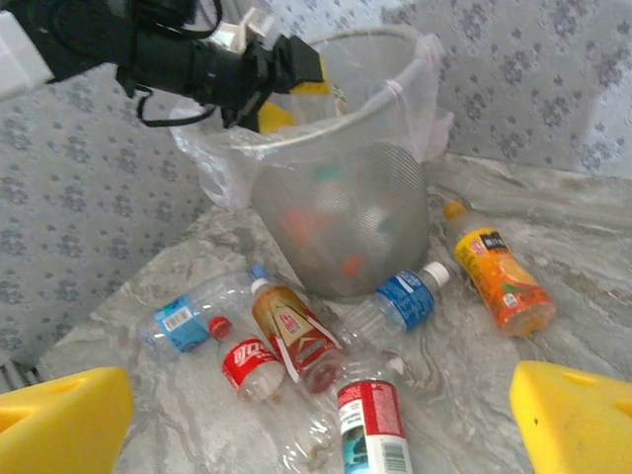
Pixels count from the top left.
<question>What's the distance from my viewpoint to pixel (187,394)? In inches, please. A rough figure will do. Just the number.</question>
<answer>20</answer>
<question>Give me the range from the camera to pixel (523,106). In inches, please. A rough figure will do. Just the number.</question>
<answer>23</answer>
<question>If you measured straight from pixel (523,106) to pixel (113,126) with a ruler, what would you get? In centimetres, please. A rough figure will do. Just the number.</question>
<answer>69</answer>
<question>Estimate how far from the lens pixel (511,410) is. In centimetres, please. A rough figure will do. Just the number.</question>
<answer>39</answer>
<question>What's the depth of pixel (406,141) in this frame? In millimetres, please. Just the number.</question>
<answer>372</answer>
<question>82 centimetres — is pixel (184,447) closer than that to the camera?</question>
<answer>yes</answer>
